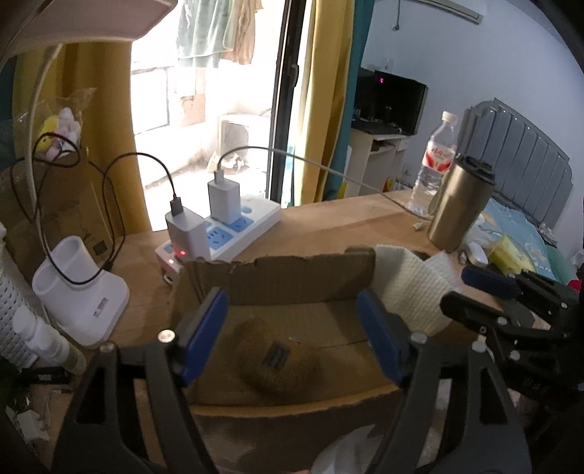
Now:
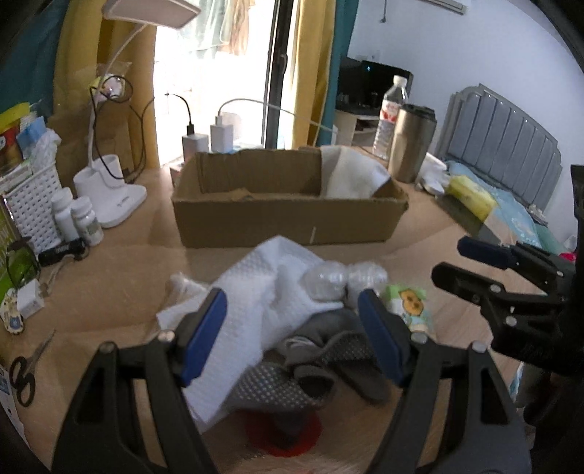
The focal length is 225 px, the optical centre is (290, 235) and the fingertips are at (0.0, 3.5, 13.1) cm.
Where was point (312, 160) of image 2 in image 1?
[362, 262]
